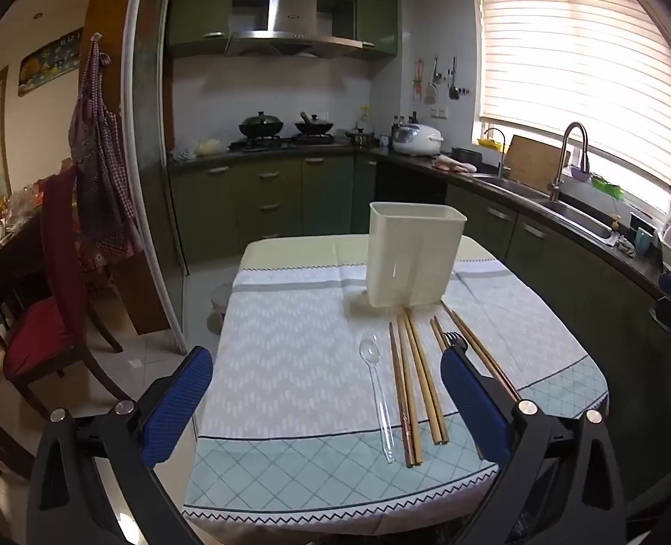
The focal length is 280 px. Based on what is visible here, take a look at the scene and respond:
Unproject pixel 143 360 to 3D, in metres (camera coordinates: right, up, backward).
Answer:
(-0.984, -0.456, -1.120)

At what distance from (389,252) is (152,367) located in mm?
1311

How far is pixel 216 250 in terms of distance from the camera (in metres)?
1.796

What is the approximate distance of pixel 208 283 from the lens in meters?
1.714

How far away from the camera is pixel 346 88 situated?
6.850 ft

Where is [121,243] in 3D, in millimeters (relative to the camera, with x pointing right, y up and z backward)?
(-937, 130, -940)

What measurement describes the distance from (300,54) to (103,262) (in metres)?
2.043

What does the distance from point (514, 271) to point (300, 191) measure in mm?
1424

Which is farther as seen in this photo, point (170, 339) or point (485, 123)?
point (485, 123)

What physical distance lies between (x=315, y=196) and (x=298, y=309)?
62.53 inches

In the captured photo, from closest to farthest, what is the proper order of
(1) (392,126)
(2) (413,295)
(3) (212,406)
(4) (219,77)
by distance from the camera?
(3) (212,406) → (2) (413,295) → (4) (219,77) → (1) (392,126)

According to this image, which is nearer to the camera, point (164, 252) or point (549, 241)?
point (549, 241)

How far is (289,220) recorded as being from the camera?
6.312 ft

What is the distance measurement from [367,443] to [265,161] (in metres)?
1.713

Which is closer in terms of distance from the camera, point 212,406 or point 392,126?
point 212,406

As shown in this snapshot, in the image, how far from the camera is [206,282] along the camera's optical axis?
1723 mm

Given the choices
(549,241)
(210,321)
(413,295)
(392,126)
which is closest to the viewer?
(413,295)

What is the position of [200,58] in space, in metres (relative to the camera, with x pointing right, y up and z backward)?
(-1.017, 1.651, -1.455)

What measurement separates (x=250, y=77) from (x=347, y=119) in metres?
0.946

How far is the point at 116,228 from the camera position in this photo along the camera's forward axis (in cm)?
87.9

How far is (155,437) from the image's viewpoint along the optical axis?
0.058 meters

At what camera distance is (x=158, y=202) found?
119.7cm

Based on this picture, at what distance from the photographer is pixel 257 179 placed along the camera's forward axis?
65.74 inches
